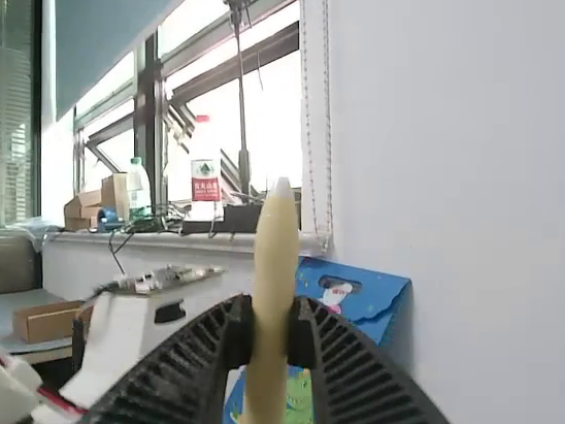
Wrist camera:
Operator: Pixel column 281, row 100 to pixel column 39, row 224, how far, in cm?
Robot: ~172.0 cm
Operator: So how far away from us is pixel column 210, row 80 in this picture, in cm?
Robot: ~119.5 cm
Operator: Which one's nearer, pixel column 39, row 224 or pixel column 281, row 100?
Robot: pixel column 281, row 100
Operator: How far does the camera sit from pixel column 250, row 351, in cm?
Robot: ~12.2 cm
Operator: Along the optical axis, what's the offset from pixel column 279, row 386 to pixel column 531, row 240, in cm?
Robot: ~30.8 cm
